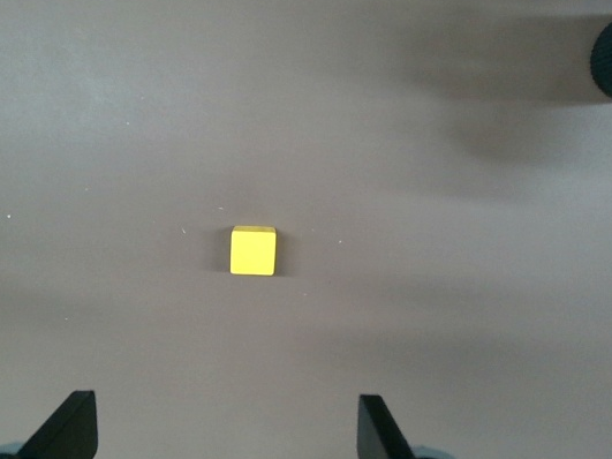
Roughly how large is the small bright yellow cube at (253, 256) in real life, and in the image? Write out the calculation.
True size ≈ 5.5 cm
Edges: (253, 226), (253, 275)
Apparent size = 275 − 226 = 49 px
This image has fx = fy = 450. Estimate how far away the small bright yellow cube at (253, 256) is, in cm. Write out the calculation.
Distance = focal length × true size ÷ apparent size = 450 × 5.5 ÷ 49 = 50.5 cm
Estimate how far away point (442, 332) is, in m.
0.566
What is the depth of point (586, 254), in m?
0.542
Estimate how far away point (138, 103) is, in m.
0.524
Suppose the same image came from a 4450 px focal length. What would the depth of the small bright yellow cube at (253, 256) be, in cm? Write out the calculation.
Distance = focal length × true size ÷ apparent size = 4450 × 5.5 ÷ 49 = 499.5 cm
